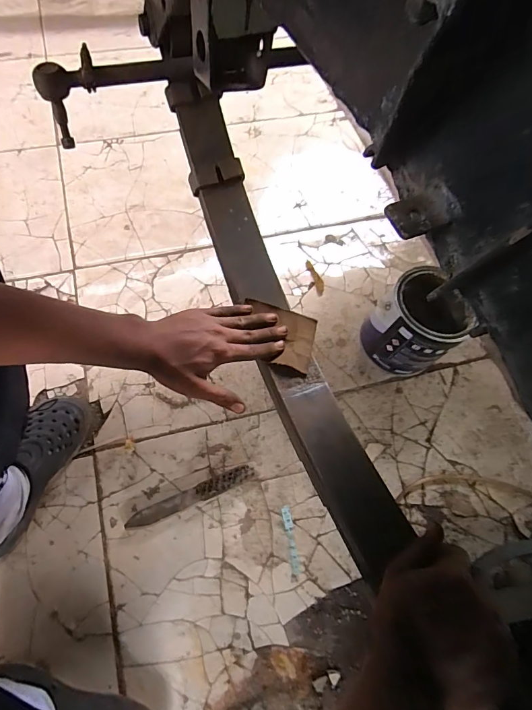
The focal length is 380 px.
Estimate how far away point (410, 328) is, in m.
0.649
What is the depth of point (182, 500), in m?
0.622
